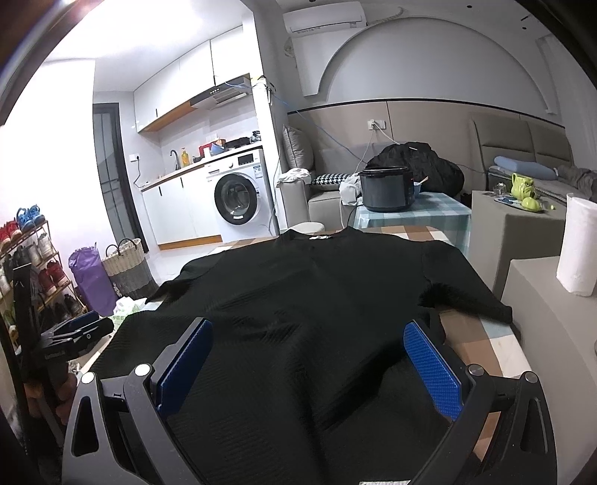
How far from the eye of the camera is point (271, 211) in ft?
7.616

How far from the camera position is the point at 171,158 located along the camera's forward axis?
9.459 feet

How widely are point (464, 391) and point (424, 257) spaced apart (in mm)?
377

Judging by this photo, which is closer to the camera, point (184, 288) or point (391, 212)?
point (184, 288)

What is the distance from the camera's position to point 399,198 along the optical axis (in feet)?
3.498

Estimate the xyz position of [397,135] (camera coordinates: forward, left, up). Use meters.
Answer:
(2.211, -1.076, 1.397)

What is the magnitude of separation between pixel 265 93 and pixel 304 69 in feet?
2.591

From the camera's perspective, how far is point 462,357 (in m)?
0.199

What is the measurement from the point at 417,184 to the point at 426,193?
18.2 cm

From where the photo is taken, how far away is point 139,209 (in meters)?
2.601

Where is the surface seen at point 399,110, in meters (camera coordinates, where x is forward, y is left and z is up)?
(2.088, -1.107, 1.702)

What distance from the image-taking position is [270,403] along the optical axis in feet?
0.603

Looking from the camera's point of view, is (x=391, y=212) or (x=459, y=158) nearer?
(x=391, y=212)

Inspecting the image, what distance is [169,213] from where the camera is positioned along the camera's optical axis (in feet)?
8.964

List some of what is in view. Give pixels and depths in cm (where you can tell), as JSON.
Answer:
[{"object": "dark rice cooker", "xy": [388, 188], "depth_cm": 105.8}, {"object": "paper towel roll", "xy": [578, 243]}]

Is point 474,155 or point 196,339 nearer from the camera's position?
point 196,339

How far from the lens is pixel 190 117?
2586 millimetres

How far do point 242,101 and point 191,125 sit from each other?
88.0cm
